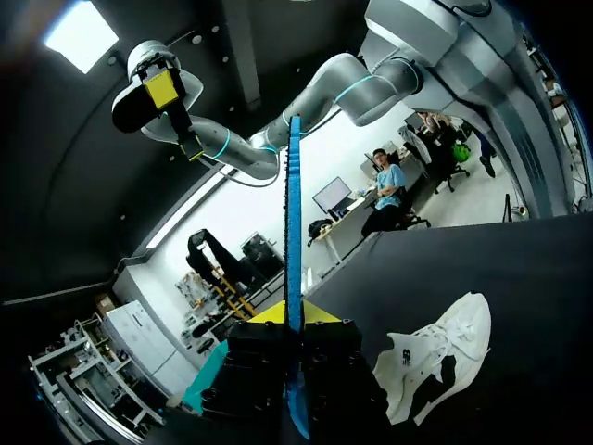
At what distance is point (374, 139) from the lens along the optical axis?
133.58 inches

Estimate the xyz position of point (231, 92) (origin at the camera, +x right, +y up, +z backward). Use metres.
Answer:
(-1.014, 2.146, -2.455)

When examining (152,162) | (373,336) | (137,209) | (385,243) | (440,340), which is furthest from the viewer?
(137,209)

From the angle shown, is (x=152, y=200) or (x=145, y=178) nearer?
(x=145, y=178)

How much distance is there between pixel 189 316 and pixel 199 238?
5.976 feet

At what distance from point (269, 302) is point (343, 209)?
1.989m

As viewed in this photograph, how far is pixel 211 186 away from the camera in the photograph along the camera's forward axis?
119.66 inches

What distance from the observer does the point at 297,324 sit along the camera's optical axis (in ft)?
0.253

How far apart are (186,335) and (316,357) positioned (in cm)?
354.5

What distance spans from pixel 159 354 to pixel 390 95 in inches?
140.51

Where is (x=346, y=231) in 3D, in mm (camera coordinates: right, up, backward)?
(793, -63, -2975)

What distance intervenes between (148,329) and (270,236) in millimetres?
2659

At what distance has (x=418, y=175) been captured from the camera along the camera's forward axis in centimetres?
346.9

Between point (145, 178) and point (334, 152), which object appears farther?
point (334, 152)

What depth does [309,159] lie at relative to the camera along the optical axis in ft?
10.961

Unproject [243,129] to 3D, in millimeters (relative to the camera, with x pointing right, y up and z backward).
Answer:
(-878, 1660, -2949)

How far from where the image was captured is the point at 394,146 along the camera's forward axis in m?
3.306

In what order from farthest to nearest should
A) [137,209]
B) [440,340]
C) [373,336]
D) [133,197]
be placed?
[137,209]
[133,197]
[373,336]
[440,340]

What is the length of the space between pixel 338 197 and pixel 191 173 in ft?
8.324

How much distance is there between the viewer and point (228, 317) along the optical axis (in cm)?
267.4

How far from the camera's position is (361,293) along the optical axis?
600 mm

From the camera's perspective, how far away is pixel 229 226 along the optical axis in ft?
10.623

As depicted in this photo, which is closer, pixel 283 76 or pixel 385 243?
pixel 385 243
